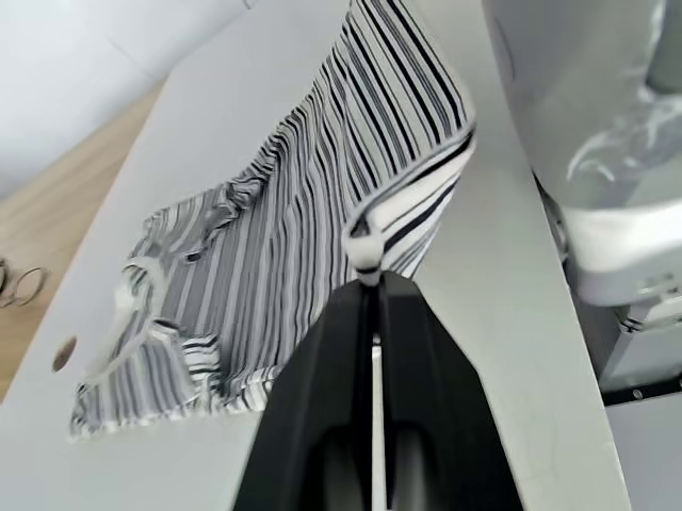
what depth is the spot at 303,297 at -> 24.1 centimeters
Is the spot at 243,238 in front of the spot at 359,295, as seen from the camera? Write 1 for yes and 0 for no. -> 0
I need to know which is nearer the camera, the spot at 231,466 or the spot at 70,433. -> The spot at 231,466
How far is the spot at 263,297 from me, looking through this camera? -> 26.5 centimeters
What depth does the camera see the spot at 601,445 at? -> 15.3 centimeters
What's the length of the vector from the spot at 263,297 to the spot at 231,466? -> 12.2 centimeters
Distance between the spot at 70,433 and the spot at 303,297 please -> 27.7 centimeters
